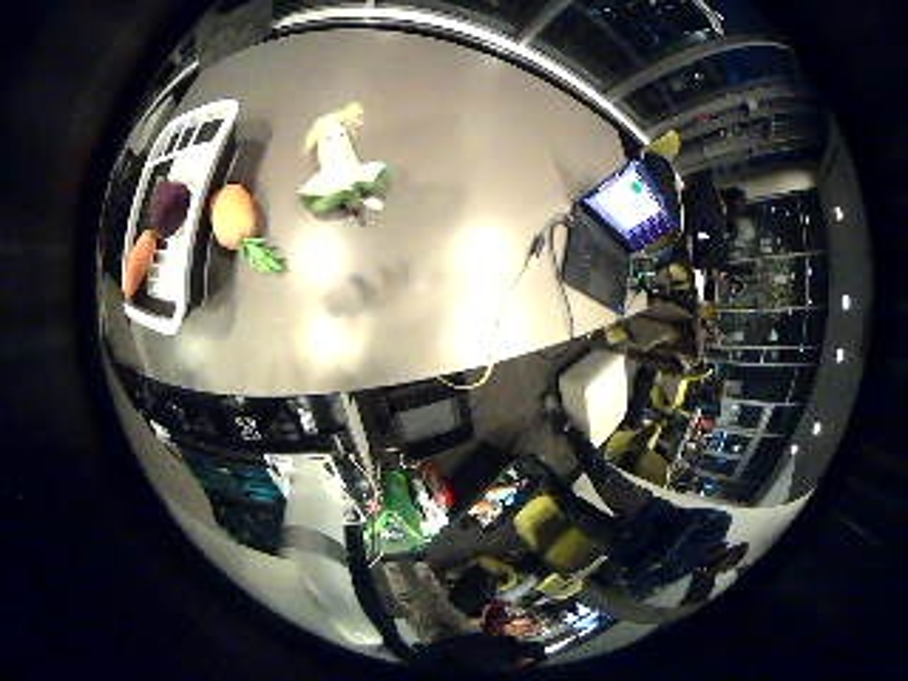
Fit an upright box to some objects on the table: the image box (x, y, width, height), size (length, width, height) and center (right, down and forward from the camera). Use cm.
- green leaf: [301, 190, 57, 26], [9.1, 3.2, 4.9], [-21.8, -20.3, 27.7] cm

